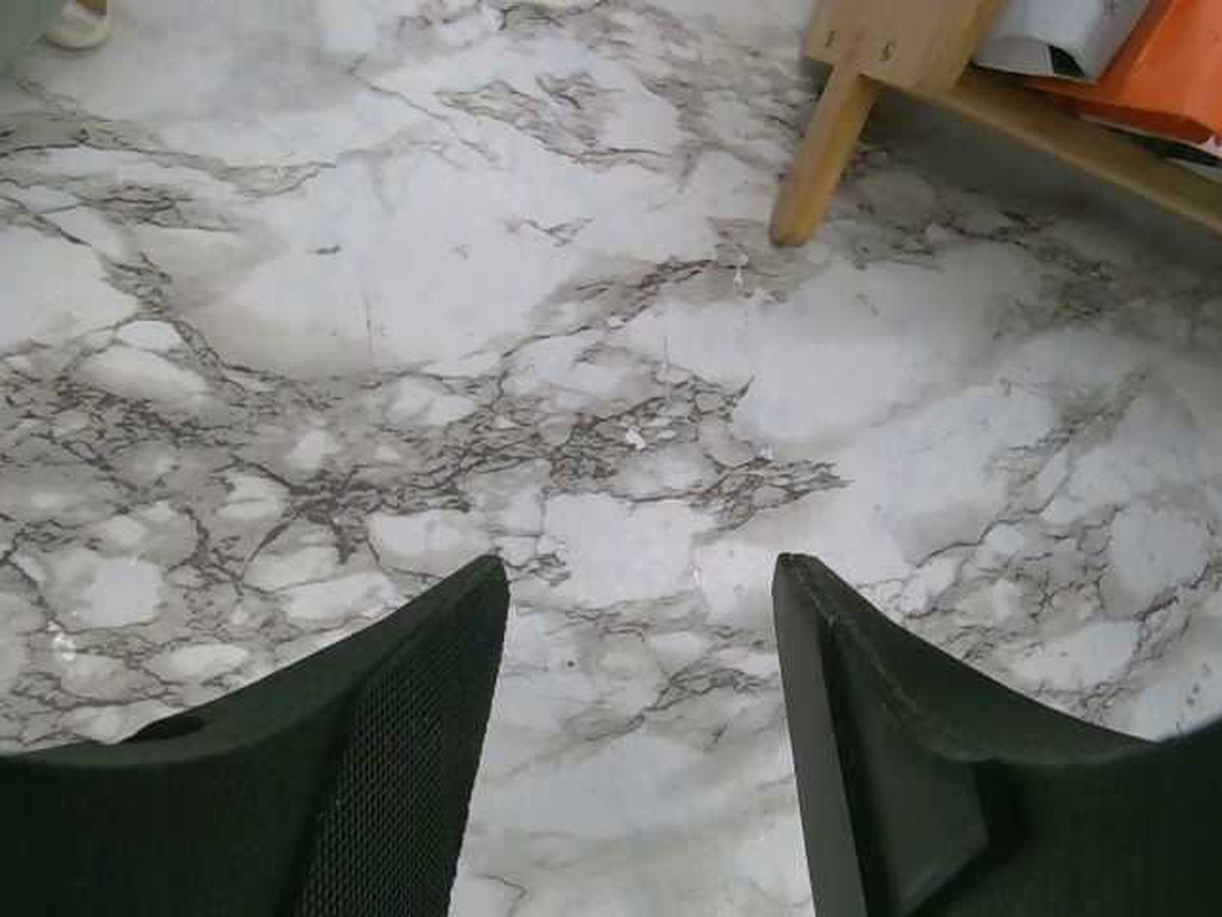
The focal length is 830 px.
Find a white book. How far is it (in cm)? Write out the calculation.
Location: (1068, 46)
Opposite edges: (982, 41), (1123, 41)
Size in pixels = 1123 - 982 = 141 px
True size ≈ 3.9 cm
Depth = focal length × true size / size in pixels = 830 × 3.9 / 141 = 23.0 cm
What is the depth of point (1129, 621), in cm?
38.0
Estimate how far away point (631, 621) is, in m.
0.298
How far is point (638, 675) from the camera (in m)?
0.295
